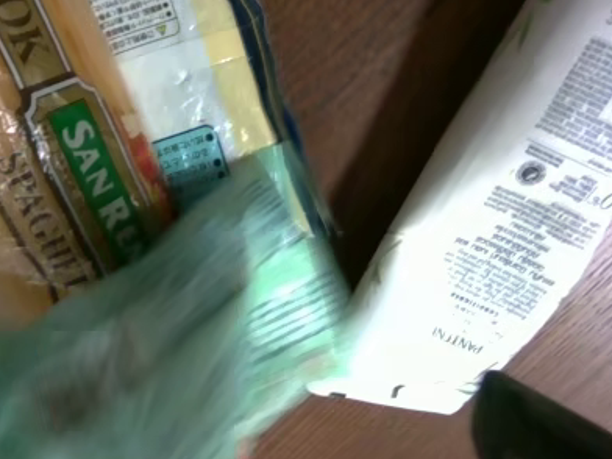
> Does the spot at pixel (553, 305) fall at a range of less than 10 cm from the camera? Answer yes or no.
No
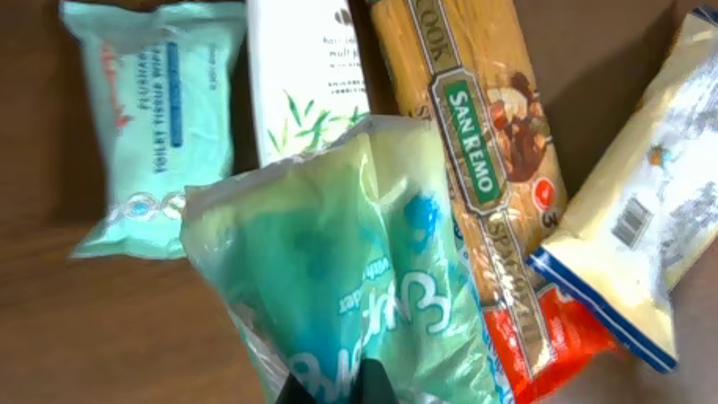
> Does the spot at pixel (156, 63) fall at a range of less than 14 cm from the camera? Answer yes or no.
No
